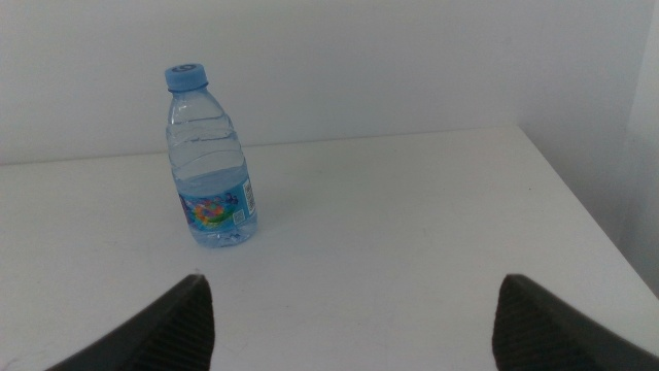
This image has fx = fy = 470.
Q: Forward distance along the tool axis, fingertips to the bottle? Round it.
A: approximately 11 inches
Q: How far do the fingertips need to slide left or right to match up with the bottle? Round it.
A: left by 5 inches
